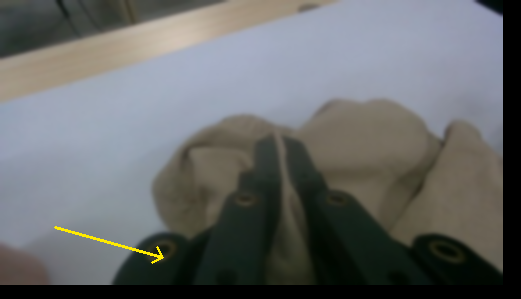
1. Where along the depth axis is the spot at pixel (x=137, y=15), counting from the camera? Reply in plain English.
Close to 1352 millimeters.
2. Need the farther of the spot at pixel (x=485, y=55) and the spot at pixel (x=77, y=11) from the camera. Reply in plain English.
It's the spot at pixel (x=77, y=11).
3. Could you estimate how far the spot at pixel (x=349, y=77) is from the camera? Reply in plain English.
I'd estimate 304 millimeters.
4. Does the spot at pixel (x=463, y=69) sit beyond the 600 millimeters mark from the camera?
no
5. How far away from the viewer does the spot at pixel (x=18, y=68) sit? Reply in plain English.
It's about 291 millimeters away.
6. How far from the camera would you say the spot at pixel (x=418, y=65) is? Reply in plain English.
Somewhere near 328 millimeters.
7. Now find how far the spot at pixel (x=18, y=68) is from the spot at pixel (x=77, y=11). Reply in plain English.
It comes to 1415 millimeters.
